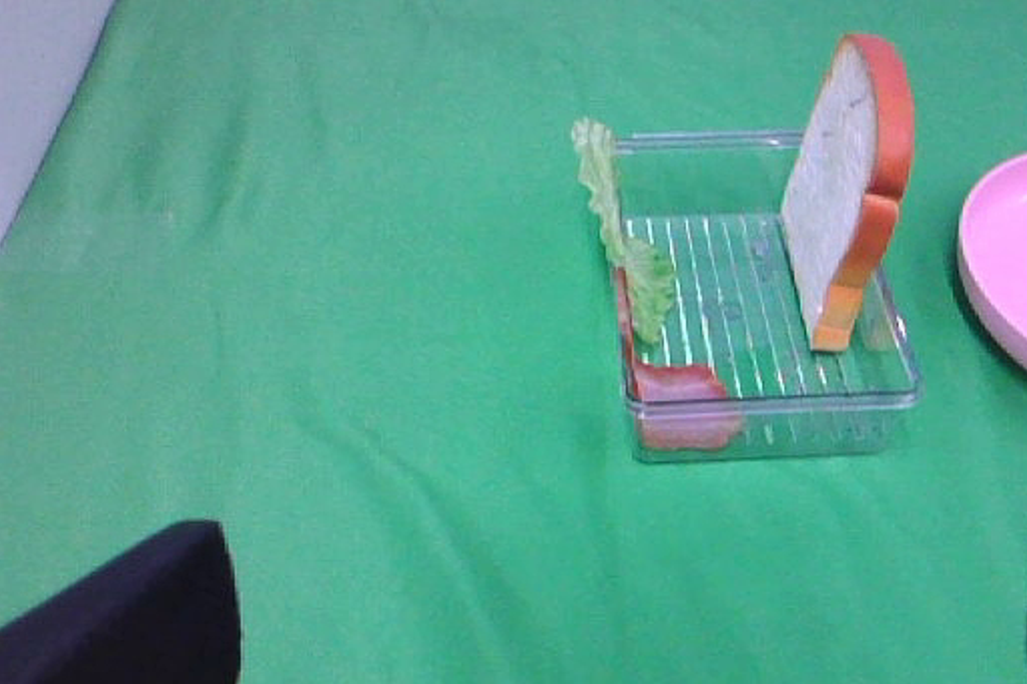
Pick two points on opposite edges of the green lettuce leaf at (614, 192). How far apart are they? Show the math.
True span ≈ 11.2 cm
Opposite edges: (587, 119), (662, 322)
Span in pixels = √((662 − 587)² + (322 − 119)²) = 216 px
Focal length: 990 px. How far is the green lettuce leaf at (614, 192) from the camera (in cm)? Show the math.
Depth = focal length × true span / span in pixels = 990 × 11.2 / 216 = 51.3 cm
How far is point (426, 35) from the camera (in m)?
0.701
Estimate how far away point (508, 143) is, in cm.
62.1
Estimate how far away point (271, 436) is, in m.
0.464
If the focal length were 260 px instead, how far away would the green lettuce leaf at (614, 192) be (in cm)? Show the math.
Depth = focal length × true span / span in pixels = 260 × 11.2 / 216 = 13.5 cm
